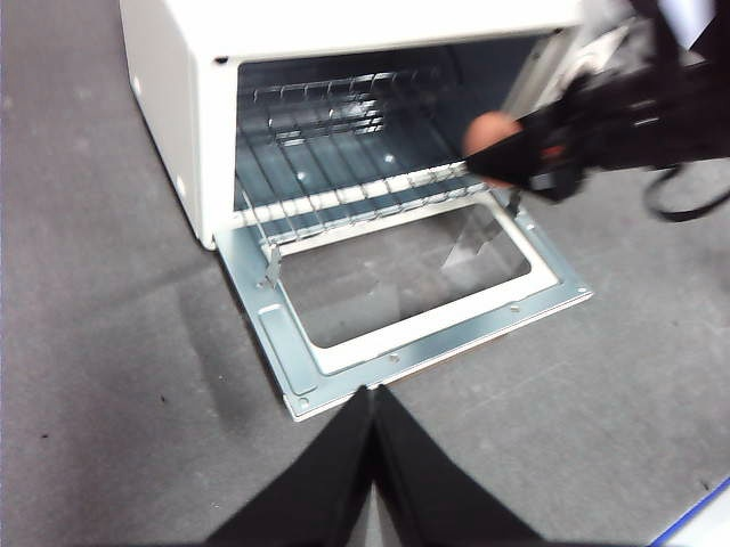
**Question:** To get the egg at 493,130 out of the picture by the shortest sideways route, do I slide it left or right?
**Answer:** right

**Question:** To put the egg at 493,130 dead centre, is aiming the camera a bit more to the left the correct fix?
**Answer:** no

